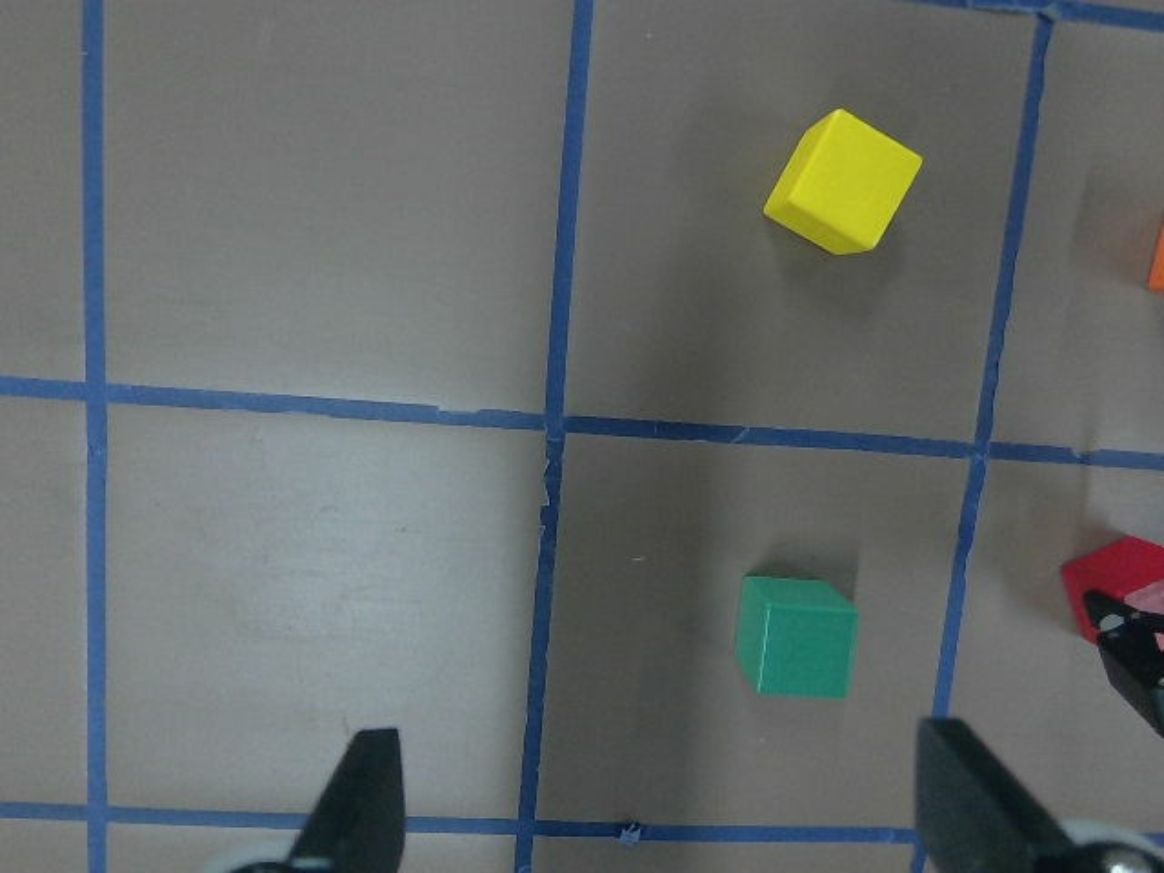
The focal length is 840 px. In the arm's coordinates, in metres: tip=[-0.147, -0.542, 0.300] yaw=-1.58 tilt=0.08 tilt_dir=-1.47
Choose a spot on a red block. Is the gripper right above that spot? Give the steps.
Red block: at (1124, 564)
Spot straight below the gripper: (569, 487)
Gap right in the picture: about 0.303 m
Gap up in the picture: about -0.048 m
Picture right, in the arm's axes = (cos(yaw), sin(yaw)) = (cos(-1.58), sin(-1.58)) = (-0.009, -1.000)
Picture up, in the arm's axes = (-sin(yaw), cos(yaw)) = (1.000, -0.009)
Move = gap right * picture right + gap up * picture up = 0.303 * (-0.009, -1.000) + (-0.048) * (1.000, -0.009) = (-0.051, -0.303) m
Target = tip + move = (-0.147, -0.542) + (-0.051, -0.303) = (-0.198, -0.845) m
Length of the move = sqrt((-0.051)^2 + (-0.303)^2) = 0.307 m
Lined up (within 0.02 m)? 0.307 >= 0.02, so no
